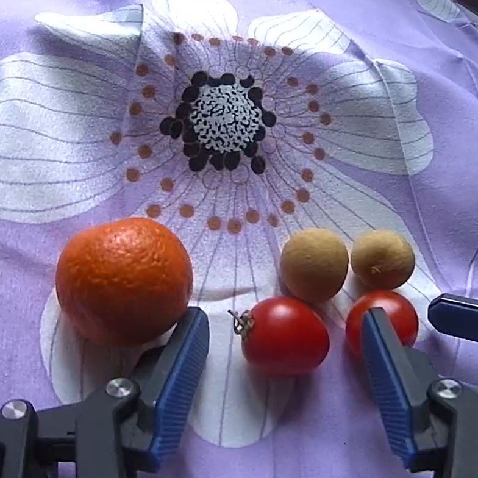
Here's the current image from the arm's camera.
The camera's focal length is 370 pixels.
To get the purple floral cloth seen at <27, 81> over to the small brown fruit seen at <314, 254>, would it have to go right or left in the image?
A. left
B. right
B. right

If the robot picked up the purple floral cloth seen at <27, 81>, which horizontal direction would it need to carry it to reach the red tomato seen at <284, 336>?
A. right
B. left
A. right

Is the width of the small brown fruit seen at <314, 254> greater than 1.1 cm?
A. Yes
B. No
A. Yes

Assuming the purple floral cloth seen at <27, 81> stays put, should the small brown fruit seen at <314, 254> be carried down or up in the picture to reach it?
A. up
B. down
A. up

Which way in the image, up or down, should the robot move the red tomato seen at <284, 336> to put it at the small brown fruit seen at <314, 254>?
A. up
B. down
A. up

